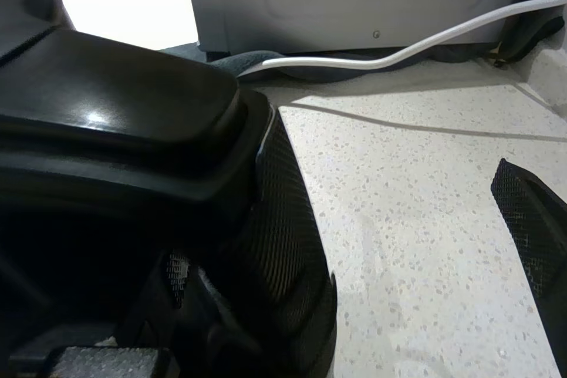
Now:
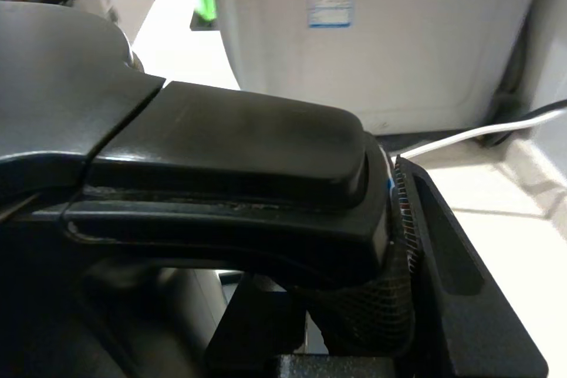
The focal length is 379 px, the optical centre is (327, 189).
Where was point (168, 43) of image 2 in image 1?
out of view
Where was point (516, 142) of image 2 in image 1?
[543, 53]
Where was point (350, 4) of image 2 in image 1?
out of view
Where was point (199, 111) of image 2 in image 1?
on the gripper
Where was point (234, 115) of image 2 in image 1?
on the gripper
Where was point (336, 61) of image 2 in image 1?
out of view
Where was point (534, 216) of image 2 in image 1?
out of view
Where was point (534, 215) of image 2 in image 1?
out of view
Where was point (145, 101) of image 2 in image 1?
on the gripper
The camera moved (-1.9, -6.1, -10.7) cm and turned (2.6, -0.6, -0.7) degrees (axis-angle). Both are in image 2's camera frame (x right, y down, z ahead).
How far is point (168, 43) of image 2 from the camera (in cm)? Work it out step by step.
Same point in image 1: out of view, so can't triangulate
Estimated depth ~ 78.8 cm
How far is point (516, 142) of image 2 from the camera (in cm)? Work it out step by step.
Same point in image 1: (543, 53)
Lens distortion: small
Corrected for the turn = (543, 53) rotated by (-2.6, 0.6, 0.7) degrees = (547, 74)
Parallax in y = 74 - 142 = -68 px
Pixels from centre = 74 - 189 = -115 px
Depth = (focal length * move down - pixels from centre * move ahead) / parallax = (379 * (-6.1) - (-115) * (-10.7)) / (-68) = (-2311.9 - 1230.5) / (-68) = -3542.4 / (-68) = 52.1 cm
